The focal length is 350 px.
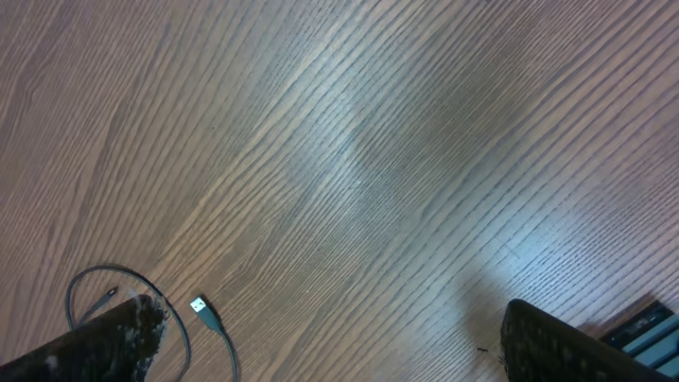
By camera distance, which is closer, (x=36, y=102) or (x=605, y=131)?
(x=605, y=131)

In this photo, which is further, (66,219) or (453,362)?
(66,219)

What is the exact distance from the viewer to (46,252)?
396 millimetres

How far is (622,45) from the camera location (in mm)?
258

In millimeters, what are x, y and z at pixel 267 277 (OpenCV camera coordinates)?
(-71, 91, 356)

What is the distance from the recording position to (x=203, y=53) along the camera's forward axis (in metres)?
0.310

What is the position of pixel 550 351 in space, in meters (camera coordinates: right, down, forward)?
(0.048, 0.036, 0.076)

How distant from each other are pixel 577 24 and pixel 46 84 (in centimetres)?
48.4

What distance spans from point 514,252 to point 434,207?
0.270 ft

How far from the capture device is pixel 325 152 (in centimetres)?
31.5

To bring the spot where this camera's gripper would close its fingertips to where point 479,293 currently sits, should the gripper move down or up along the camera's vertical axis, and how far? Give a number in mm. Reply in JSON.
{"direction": "down", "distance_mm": 63}

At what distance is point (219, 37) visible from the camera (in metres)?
0.304

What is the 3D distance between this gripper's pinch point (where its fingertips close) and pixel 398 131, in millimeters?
229

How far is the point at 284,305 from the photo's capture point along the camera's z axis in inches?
14.21

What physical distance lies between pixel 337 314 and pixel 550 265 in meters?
0.205

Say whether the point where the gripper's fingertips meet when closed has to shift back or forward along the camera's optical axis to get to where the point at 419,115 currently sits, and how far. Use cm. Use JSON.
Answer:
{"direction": "forward", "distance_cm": 19.9}

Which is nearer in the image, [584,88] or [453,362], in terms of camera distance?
[584,88]

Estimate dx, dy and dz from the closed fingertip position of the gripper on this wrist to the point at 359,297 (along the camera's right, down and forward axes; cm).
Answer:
(2.3, 7.3, 25.0)

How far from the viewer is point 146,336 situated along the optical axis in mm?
87

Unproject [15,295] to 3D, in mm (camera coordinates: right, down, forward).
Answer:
(-395, 130, 420)

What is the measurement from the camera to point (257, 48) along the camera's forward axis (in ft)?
0.989

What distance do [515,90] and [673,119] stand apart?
119 millimetres

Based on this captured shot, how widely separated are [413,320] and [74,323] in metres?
0.404

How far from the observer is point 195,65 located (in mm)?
314

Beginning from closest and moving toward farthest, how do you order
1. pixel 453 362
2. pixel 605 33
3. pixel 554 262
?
pixel 605 33 → pixel 554 262 → pixel 453 362

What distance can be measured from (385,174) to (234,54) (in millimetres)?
172

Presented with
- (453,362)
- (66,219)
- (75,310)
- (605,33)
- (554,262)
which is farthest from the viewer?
(75,310)
